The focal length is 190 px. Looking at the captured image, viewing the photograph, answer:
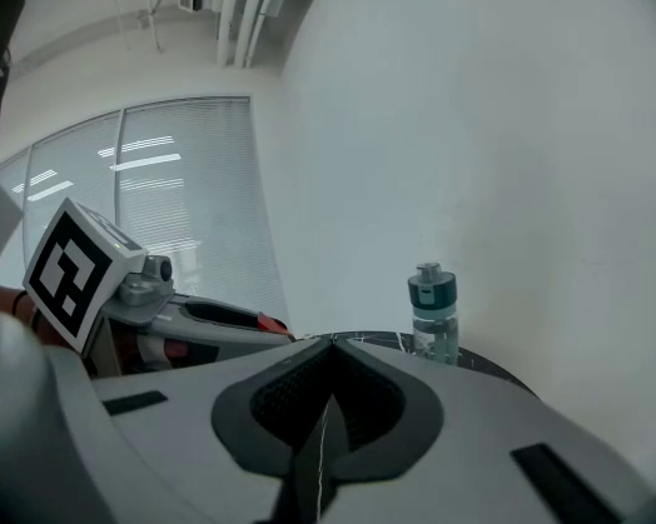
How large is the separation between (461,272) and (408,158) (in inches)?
14.87

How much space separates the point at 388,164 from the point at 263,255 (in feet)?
3.66

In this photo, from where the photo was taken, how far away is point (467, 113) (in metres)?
0.31

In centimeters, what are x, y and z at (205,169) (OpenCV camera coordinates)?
(-93.0, -68.1, 119.3)

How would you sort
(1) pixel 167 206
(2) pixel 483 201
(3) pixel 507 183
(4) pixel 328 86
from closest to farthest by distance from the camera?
(3) pixel 507 183, (2) pixel 483 201, (4) pixel 328 86, (1) pixel 167 206

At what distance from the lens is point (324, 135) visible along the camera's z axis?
886 millimetres

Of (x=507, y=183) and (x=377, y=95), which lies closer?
(x=507, y=183)

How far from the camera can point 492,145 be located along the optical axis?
0.29 m

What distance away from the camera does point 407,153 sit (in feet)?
1.67

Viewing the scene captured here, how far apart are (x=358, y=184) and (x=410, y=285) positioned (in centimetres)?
60.9

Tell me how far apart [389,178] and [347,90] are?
1.644 feet

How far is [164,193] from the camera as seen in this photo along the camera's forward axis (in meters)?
1.08

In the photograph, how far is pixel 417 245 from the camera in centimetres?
56.4

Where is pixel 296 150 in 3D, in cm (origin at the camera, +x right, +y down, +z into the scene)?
(-24.2, -81.4, 124.4)

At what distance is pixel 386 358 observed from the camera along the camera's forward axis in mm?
85

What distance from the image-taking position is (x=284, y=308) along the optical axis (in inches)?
58.09

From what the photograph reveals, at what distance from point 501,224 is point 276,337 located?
1.621 feet

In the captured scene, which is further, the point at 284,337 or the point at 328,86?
the point at 328,86

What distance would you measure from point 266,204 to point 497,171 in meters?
1.38

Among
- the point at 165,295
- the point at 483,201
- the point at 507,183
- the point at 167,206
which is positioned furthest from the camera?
the point at 167,206

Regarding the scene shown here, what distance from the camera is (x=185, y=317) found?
111 mm

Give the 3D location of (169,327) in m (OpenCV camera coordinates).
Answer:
(-0.096, 0.041, 0.094)

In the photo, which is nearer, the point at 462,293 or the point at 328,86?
the point at 462,293
